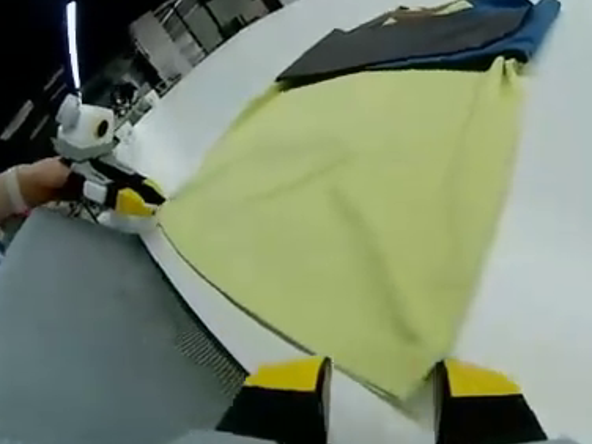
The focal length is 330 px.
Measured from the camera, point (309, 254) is 7.6 inches away.
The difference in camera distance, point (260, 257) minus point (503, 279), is 4.1 inches.
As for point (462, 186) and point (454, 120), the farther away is point (454, 120).
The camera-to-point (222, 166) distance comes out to 14.3 inches.
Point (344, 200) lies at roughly 8.1 inches from the camera.
